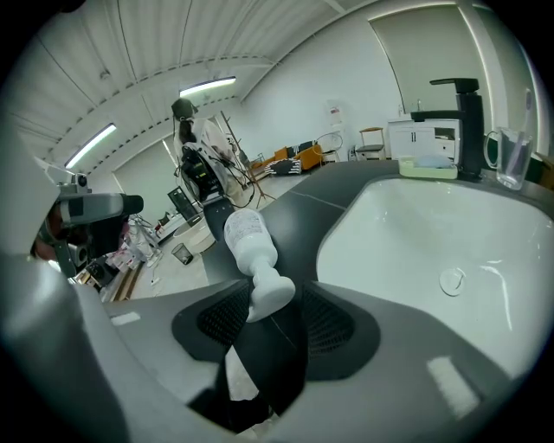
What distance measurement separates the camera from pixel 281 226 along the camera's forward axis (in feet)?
0.750

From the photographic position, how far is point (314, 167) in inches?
114.24

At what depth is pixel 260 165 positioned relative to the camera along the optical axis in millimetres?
3959

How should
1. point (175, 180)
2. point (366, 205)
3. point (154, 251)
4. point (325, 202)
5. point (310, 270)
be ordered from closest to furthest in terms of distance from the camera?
point (310, 270), point (366, 205), point (325, 202), point (154, 251), point (175, 180)

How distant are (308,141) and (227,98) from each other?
9.385 feet

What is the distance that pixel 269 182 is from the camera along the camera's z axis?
134.79 inches

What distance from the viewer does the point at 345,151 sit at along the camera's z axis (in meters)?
2.060

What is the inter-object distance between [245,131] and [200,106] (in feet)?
5.057

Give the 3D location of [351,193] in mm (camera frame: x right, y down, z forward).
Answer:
(146, -43, 224)

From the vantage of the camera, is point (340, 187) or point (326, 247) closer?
point (326, 247)

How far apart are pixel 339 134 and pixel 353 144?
0.343 m

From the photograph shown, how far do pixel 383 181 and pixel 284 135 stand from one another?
3.625 meters

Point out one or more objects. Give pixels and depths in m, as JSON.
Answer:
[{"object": "bottle", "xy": [250, 237], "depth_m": 0.154}]

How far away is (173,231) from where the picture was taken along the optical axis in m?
3.187

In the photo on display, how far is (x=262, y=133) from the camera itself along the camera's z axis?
11.983 ft

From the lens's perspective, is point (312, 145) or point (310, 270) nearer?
point (310, 270)

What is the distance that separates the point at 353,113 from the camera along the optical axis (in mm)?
1747

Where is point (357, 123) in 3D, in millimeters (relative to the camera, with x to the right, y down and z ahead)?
(1480, -1664, 1814)
